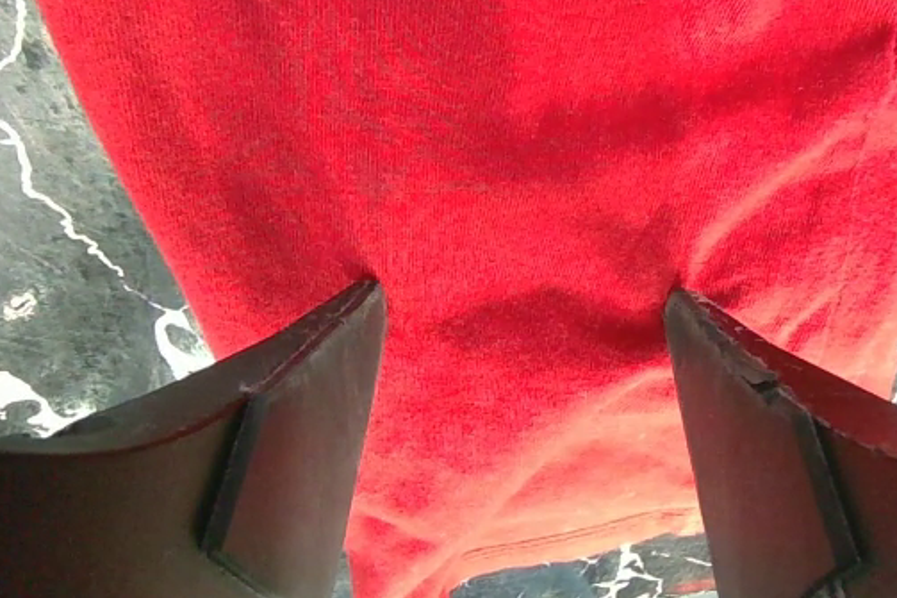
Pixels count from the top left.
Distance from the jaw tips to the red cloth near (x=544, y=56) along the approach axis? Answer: 21 millimetres
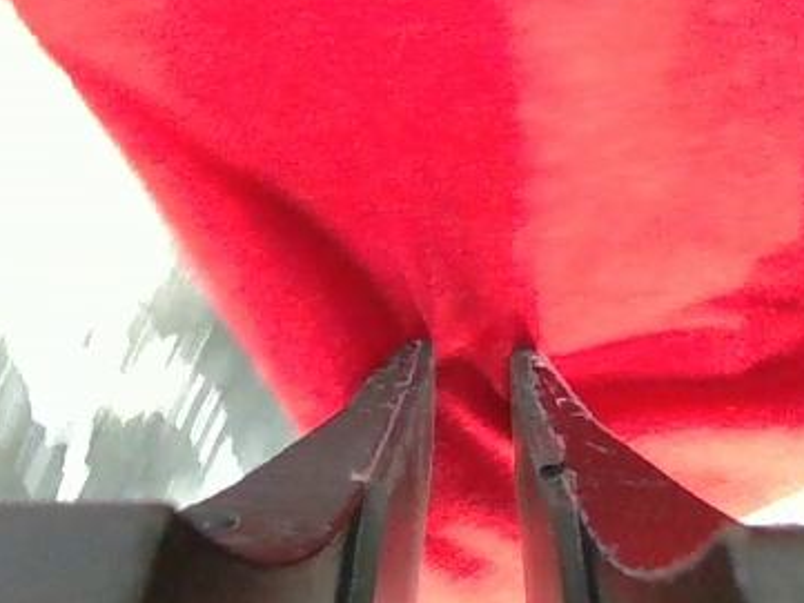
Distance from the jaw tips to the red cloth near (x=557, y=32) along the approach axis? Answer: 33 millimetres
